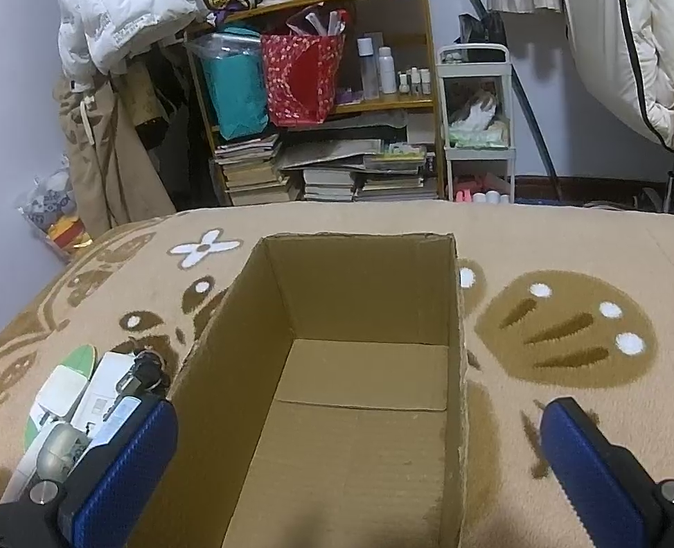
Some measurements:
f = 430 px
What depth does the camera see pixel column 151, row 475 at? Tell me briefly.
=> Relative to the camera, pixel column 151, row 475 sits at a depth of 8.6 centimeters.
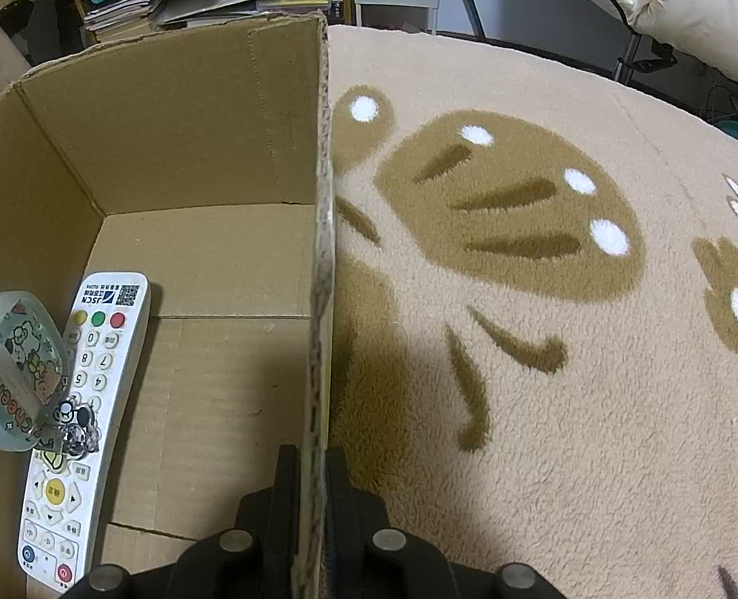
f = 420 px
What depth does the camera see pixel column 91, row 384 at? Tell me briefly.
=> Relative to the camera, pixel column 91, row 384 sits at a depth of 14.7 centimeters.
